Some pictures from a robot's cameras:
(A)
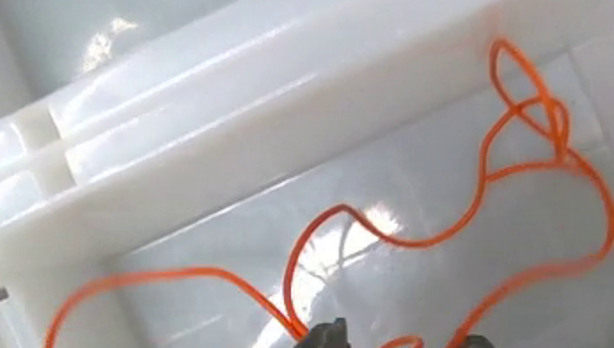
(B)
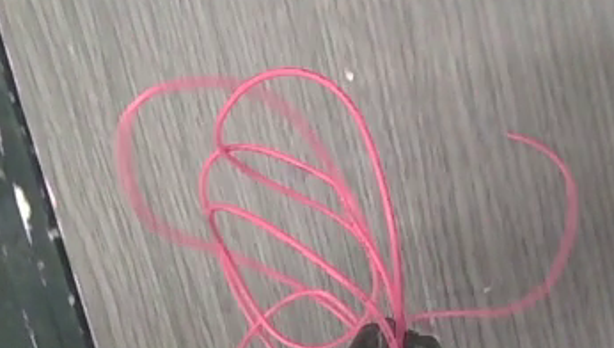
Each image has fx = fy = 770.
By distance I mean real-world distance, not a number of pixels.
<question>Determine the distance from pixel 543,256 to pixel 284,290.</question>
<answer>3.3 inches</answer>
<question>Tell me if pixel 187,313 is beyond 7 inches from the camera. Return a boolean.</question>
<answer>true</answer>
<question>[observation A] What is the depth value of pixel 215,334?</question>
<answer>8.8 inches</answer>
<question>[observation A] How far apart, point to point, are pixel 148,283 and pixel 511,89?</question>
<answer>4.6 inches</answer>
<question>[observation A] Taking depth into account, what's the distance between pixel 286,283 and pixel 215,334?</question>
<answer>1.0 inches</answer>
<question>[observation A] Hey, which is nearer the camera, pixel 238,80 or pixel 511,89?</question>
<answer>pixel 238,80</answer>
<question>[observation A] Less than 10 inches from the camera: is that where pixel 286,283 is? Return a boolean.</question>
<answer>true</answer>
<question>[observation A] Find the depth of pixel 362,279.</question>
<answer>8.5 inches</answer>
